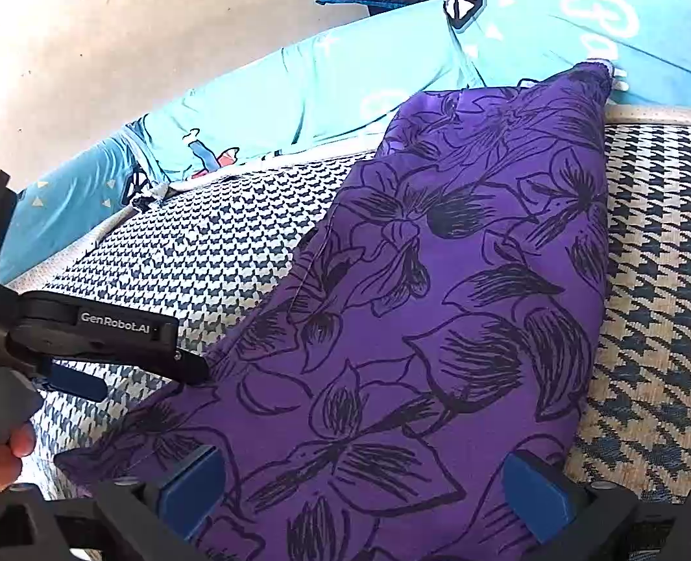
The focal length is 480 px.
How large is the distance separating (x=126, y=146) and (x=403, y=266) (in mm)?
816

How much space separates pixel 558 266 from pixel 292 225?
0.310m

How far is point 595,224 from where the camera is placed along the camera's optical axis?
0.243m

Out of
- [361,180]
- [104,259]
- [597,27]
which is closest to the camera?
[361,180]

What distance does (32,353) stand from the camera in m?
0.209

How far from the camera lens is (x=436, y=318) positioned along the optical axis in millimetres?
247

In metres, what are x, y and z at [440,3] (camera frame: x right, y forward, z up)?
(0.113, 0.528, 0.352)

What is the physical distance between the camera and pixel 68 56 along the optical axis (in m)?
1.146

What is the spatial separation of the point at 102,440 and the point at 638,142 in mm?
478

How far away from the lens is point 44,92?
3.671 feet

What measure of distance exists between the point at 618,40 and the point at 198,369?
51.1 cm

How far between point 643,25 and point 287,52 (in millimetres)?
494

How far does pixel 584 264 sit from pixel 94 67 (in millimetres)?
1461

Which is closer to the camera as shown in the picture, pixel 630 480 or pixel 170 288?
pixel 630 480

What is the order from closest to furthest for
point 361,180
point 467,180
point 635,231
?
1. point 635,231
2. point 467,180
3. point 361,180

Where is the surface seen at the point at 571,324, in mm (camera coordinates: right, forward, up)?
(100, 199, -18)

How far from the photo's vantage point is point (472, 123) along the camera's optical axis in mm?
403

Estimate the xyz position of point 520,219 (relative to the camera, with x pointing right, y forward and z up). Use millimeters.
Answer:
(100, 265, 37)

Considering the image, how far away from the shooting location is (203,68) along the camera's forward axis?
4.713 ft

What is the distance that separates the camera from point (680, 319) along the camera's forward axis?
0.649 feet

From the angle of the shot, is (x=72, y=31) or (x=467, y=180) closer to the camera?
(x=467, y=180)

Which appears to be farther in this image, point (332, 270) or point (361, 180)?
point (361, 180)

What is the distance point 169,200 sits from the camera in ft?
2.798
